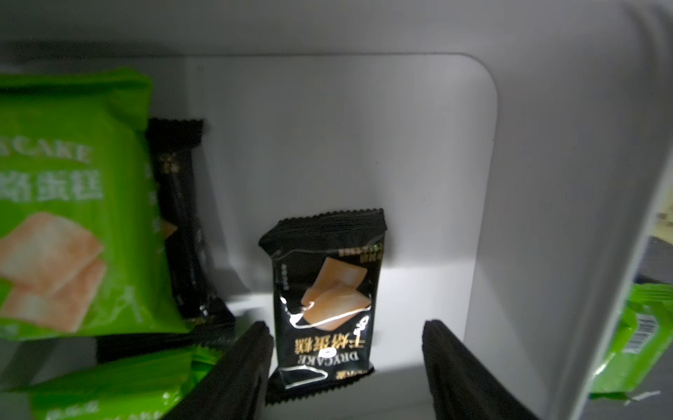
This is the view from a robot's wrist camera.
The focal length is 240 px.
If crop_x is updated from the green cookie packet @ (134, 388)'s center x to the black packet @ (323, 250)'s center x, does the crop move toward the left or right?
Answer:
right
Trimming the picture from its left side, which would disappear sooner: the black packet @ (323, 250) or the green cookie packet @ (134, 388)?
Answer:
the green cookie packet
